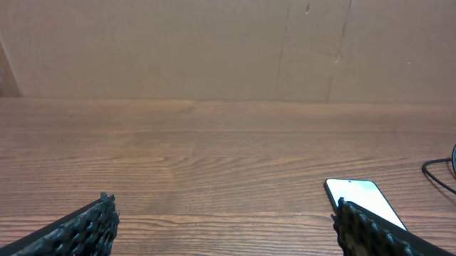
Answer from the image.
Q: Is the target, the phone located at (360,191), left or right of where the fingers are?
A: Right
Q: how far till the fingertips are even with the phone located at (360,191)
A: 185 millimeters
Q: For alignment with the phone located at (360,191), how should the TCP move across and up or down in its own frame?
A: Right by 189 millimeters, then down by 154 millimeters
